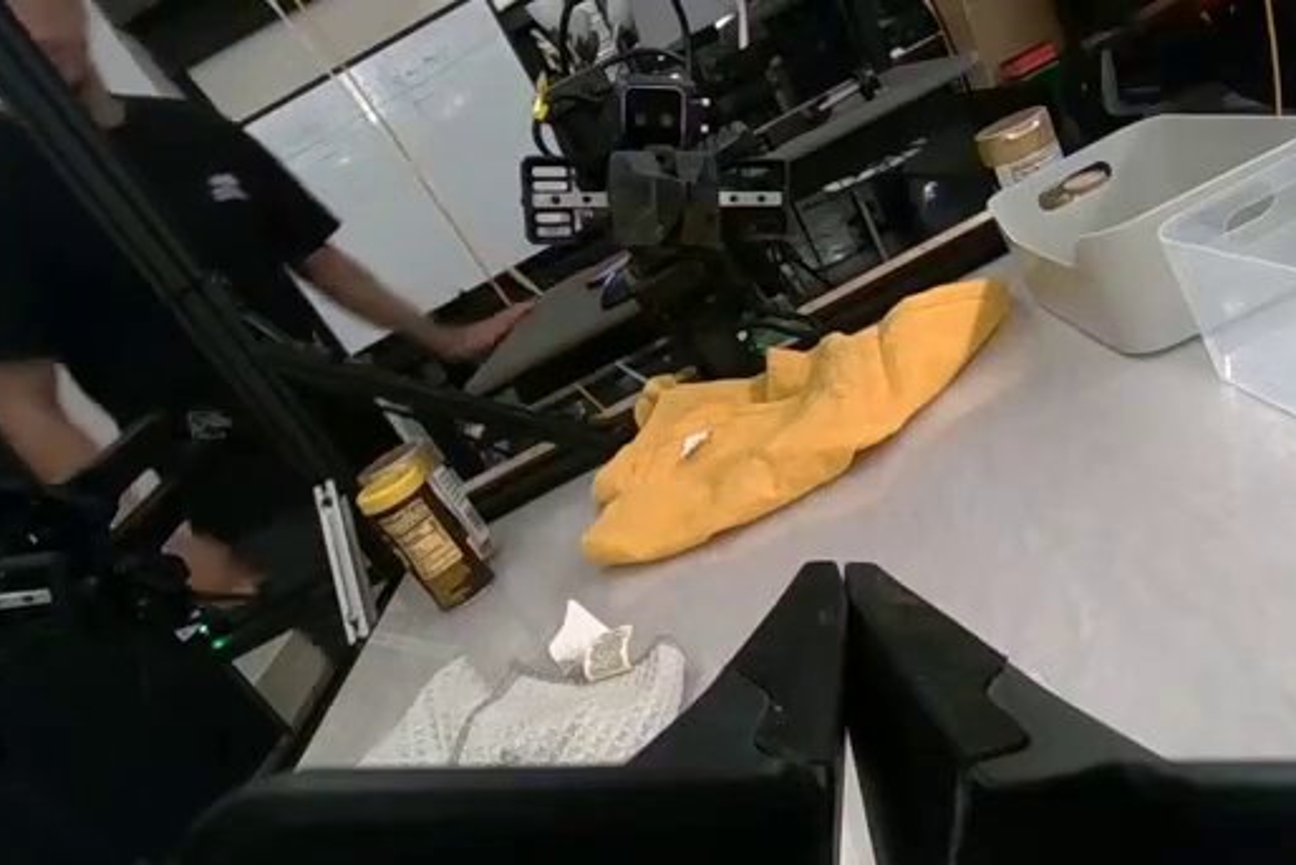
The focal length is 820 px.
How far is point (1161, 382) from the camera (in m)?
0.445
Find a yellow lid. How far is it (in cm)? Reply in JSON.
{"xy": [394, 487], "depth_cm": 61.6}
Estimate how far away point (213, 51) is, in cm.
215.7
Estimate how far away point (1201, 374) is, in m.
0.434
